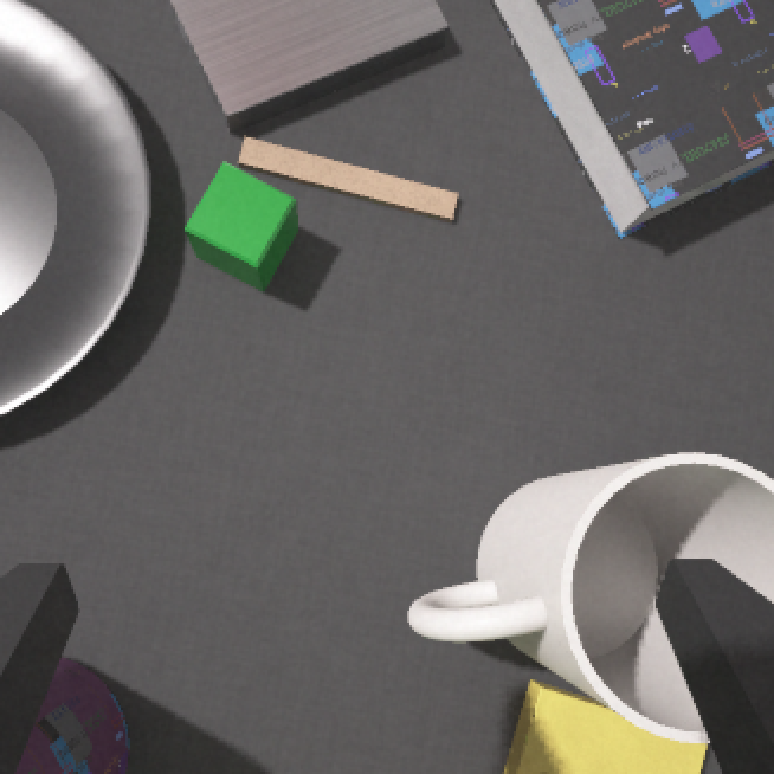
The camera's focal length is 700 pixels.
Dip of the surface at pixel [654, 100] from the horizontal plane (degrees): 0
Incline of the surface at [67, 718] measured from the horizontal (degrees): 90
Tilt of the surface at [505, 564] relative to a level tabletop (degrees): 90
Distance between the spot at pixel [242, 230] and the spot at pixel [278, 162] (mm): 51
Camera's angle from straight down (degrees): 12
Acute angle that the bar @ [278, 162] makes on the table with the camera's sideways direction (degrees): 13
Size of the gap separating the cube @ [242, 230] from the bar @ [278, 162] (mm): 13
